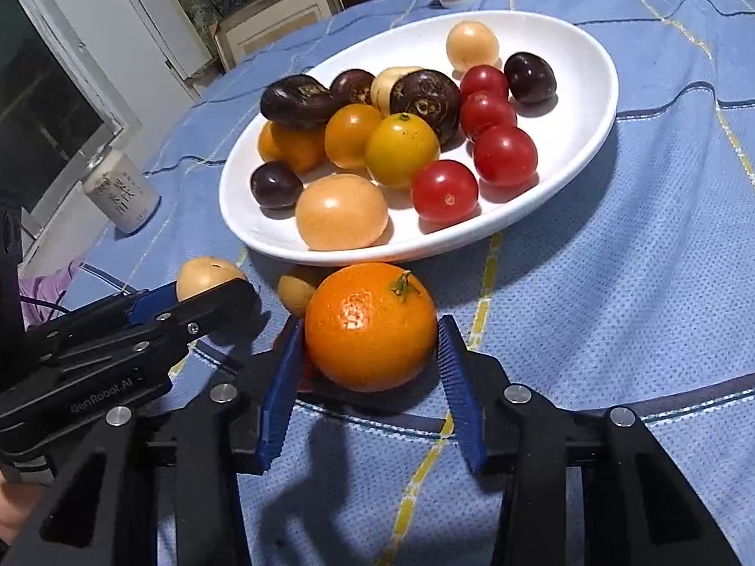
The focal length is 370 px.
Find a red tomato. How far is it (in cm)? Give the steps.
Pixel: (444, 193)
Endpoints: (411, 195), (478, 188)
Size in the image = √((478 - 411)² + (195 - 188)²) = 67 px
Real size ≈ 2.8 cm
Depth = focal length · real size / size in the image = 370 · 2.8 / 67 = 15.5 cm
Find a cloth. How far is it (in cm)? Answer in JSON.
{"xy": [677, 284], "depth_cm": 10.2}
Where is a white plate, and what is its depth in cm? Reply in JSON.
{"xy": [572, 129], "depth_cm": 16.1}
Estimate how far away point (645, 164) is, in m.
0.14
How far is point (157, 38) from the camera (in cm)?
118.7
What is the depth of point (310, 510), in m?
0.10
